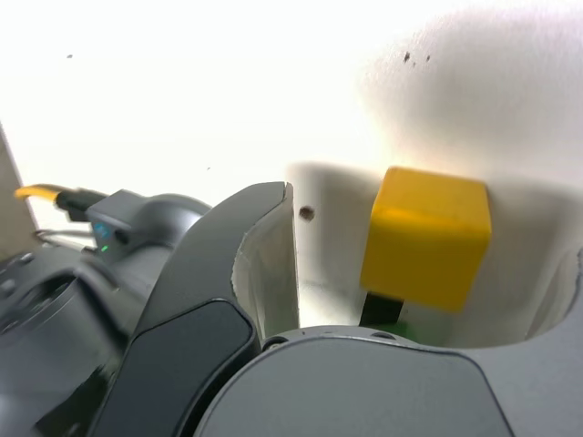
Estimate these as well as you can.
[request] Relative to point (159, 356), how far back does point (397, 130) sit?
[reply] 8.7 centimeters
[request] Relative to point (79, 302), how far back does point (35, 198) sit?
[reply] 13.1 centimeters
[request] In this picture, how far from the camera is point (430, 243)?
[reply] 12.6 centimeters
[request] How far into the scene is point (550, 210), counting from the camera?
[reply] 14.4 centimeters
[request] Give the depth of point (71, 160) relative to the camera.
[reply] 24.3 centimeters
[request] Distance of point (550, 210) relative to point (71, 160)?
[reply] 27.7 centimeters
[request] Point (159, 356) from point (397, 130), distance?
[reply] 12.8 centimeters
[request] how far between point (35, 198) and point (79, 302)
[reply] 18.1 centimeters
